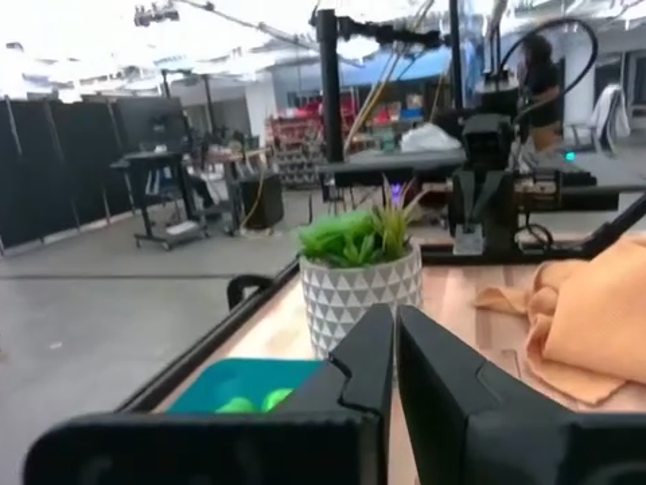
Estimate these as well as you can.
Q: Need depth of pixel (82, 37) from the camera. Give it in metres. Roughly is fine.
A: roughly 4.74 metres
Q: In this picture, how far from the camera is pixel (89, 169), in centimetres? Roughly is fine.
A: roughly 476 centimetres
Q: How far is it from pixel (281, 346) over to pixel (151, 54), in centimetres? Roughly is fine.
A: roughly 518 centimetres
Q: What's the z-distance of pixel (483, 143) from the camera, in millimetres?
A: roughly 521 millimetres
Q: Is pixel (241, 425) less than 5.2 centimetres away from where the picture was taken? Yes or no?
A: yes
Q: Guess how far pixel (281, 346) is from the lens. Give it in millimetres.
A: roughly 560 millimetres
